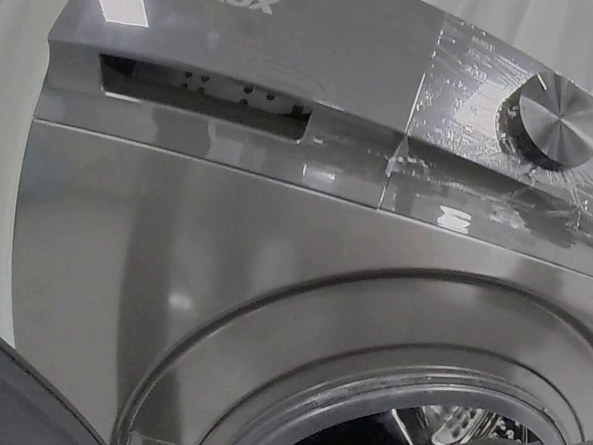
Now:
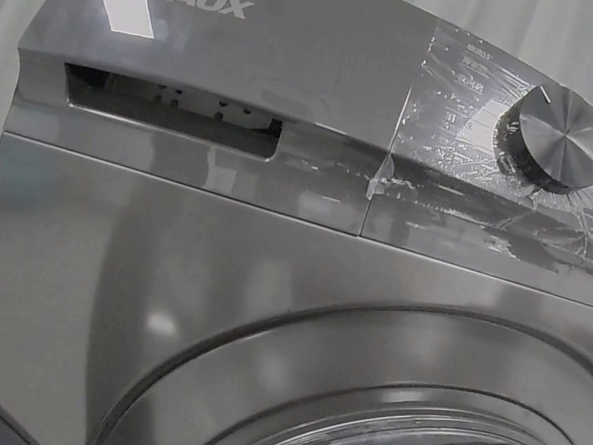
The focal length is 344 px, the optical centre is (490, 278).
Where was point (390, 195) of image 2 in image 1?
[406, 173]
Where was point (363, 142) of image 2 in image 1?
[383, 126]
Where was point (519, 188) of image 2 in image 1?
[519, 166]
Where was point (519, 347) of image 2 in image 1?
[519, 311]
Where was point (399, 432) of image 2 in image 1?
[412, 388]
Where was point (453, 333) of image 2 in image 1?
[459, 297]
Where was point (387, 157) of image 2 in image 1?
[404, 139]
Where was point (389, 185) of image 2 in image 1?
[405, 163]
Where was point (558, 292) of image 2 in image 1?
[554, 260]
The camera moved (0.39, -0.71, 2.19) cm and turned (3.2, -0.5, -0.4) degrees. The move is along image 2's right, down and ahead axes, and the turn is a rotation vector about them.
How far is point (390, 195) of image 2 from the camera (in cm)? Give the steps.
Same point in image 1: (406, 173)
Lens distortion: small
Corrected for the turn = (406, 173) rotated by (-3.2, 0.5, 0.4) degrees = (411, 193)
Shift in x = 411 - 390 = 21 px
Pixels from centre = 411 - 490 = -79 px
Depth = (focal length × move right - pixels from centre × move ahead) / shift = (344 × 0.39 - (-79) × 2.19) / 21 = (134.16 - (-173.01)) / 21 = 307.17 / 21 = 14.6 cm
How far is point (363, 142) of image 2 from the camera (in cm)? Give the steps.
Same point in image 1: (383, 126)
Lens distortion: too large to triangulate
Estimated depth ≈ 13.8 cm
